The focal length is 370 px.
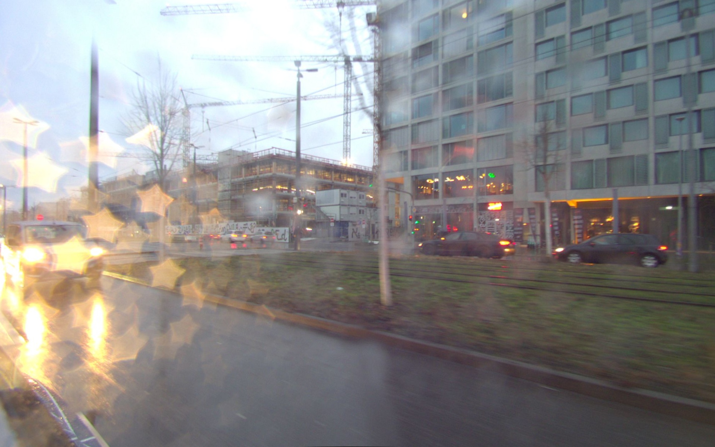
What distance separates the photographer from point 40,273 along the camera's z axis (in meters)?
10.2

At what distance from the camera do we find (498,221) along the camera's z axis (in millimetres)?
38901

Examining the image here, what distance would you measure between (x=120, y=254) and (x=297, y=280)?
48.0 ft

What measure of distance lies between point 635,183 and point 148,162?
35.8 meters

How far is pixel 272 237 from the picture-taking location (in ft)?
153

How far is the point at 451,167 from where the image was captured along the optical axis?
42.3m

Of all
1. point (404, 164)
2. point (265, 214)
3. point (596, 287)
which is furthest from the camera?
point (265, 214)

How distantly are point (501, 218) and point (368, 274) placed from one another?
103ft

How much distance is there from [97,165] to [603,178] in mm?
35682

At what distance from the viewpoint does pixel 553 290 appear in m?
7.94

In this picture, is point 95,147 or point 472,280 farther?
point 95,147

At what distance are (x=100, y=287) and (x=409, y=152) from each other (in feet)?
131

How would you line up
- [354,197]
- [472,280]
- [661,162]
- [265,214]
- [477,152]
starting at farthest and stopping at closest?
[265,214] > [354,197] > [477,152] > [661,162] > [472,280]

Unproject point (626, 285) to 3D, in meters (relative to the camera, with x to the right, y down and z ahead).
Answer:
(6.52, 1.46, 8.84)

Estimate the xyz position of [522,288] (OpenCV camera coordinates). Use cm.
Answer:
(374, 142, 817)

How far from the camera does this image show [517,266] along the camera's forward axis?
14071mm

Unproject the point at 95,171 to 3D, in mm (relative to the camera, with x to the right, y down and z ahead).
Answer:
(-11694, -2245, 16942)

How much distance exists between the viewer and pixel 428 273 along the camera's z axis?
11.4 metres

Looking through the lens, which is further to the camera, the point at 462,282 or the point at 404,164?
the point at 404,164

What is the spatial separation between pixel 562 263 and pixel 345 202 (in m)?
52.7

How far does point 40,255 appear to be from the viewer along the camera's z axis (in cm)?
1016

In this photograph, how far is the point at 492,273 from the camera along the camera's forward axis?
438 inches

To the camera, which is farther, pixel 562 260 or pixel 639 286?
pixel 562 260
